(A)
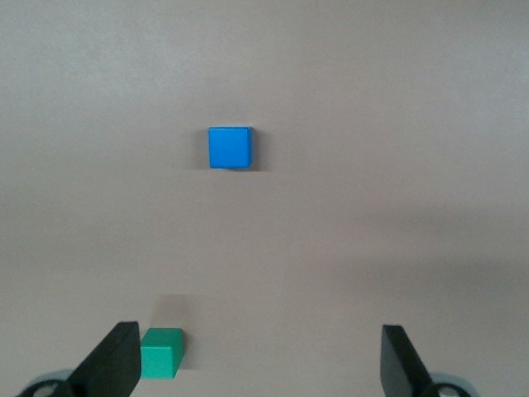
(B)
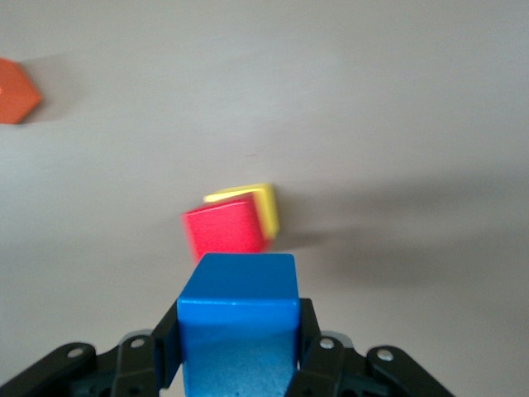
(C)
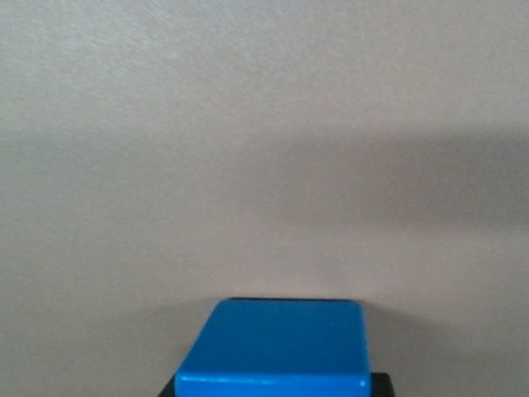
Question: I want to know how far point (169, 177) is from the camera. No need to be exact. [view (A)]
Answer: 22 inches

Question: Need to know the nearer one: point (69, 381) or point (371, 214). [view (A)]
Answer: point (69, 381)

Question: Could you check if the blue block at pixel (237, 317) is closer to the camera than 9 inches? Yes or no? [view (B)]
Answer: yes

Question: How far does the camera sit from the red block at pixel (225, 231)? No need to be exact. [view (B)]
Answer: 9 inches

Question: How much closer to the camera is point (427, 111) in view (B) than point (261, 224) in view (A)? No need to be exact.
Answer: 11 inches

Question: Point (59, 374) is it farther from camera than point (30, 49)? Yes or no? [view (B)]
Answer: no

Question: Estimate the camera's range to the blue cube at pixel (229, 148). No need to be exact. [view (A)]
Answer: 20 inches

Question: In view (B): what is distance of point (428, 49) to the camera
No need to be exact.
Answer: 11 inches

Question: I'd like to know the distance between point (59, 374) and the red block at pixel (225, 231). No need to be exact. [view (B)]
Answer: 6 inches

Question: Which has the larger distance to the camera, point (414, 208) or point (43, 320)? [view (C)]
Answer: point (43, 320)

